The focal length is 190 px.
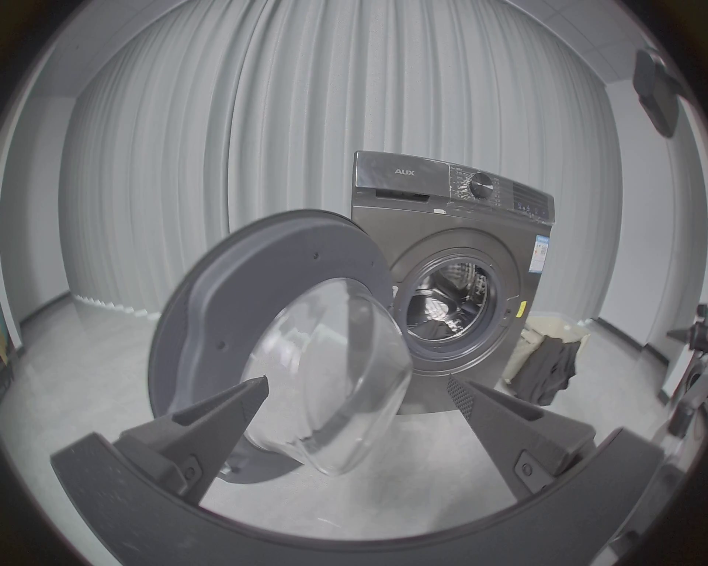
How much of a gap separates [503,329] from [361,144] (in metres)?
0.98

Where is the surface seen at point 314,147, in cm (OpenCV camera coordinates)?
(-18.8, -64.6, 79.3)

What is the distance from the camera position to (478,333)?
1.737ft

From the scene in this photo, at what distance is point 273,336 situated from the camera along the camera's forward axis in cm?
18.1

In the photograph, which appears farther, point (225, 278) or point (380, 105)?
point (380, 105)

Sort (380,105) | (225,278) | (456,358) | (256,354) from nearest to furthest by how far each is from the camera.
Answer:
(225,278), (256,354), (456,358), (380,105)

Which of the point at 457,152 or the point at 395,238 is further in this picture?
the point at 457,152

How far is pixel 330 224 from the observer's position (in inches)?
8.50

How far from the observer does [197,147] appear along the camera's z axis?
2.342ft

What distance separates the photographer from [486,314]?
522mm

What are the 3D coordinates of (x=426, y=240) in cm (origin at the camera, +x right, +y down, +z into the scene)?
(17.1, -9.8, 43.0)

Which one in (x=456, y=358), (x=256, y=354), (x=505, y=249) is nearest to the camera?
(x=256, y=354)

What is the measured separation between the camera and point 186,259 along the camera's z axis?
36.37 inches

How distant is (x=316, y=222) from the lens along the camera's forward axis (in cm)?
20.2

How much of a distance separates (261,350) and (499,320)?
0.63 metres

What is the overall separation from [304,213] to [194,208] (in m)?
1.08

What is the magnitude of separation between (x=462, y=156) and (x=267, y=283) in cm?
108.0

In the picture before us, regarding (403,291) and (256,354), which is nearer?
(256,354)

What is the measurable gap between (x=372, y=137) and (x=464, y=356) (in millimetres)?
1001

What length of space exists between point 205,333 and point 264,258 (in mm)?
80

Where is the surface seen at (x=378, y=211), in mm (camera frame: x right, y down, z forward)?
(56, -156, 406)

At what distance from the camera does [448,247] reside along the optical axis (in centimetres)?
43.5

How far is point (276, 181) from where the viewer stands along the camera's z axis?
84.1cm
